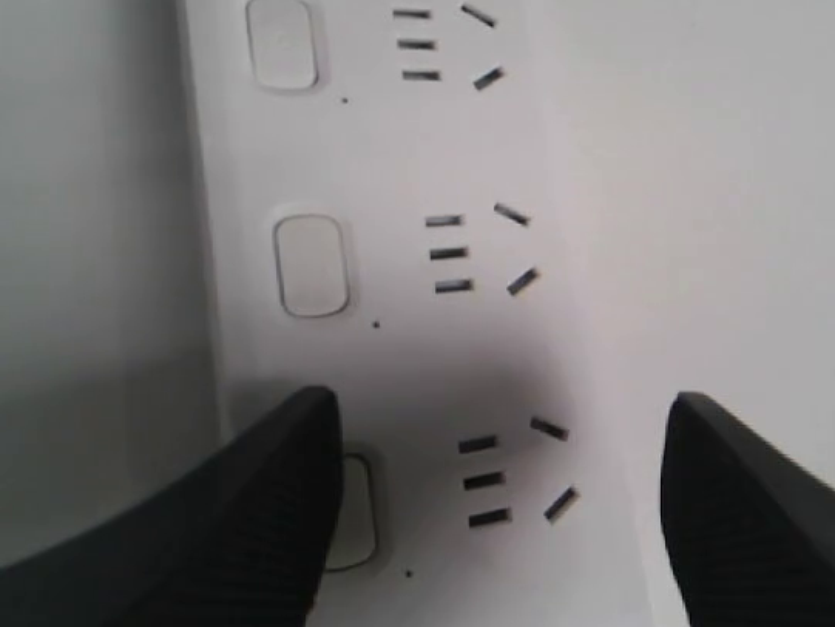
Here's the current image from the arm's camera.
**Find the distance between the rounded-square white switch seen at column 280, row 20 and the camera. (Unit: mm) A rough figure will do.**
The camera is 131 millimetres from the rounded-square white switch seen at column 280, row 20.

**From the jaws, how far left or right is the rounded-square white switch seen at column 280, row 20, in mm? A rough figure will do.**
Probably 38 millimetres left.

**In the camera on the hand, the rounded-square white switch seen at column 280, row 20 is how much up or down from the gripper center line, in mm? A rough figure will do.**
Roughly 68 millimetres up.

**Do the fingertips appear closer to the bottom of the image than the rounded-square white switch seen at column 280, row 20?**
Yes.

